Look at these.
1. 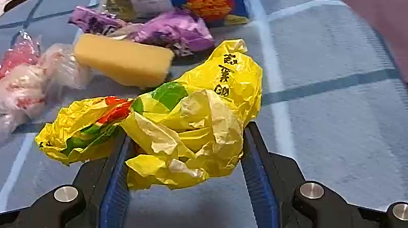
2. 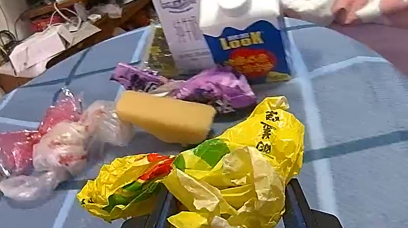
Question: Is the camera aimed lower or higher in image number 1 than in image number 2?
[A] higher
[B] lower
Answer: [B] lower

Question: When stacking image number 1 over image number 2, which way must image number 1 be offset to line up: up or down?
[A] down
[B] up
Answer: [A] down

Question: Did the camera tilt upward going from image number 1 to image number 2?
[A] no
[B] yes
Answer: [B] yes

